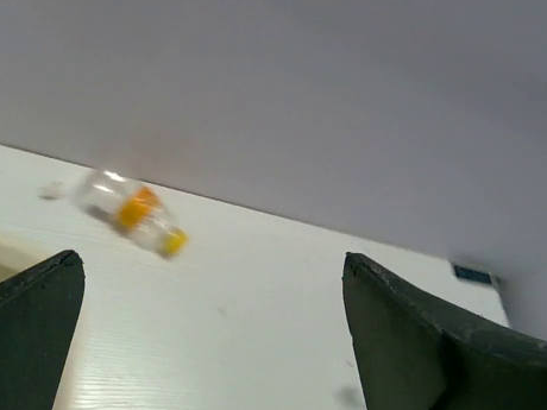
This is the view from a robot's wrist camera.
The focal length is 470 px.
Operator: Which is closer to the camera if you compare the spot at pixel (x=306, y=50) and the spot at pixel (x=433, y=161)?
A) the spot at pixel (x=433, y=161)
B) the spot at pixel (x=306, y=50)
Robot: B
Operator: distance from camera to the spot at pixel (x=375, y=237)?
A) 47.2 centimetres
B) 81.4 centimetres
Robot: B
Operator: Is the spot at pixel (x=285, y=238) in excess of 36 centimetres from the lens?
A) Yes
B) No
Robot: A
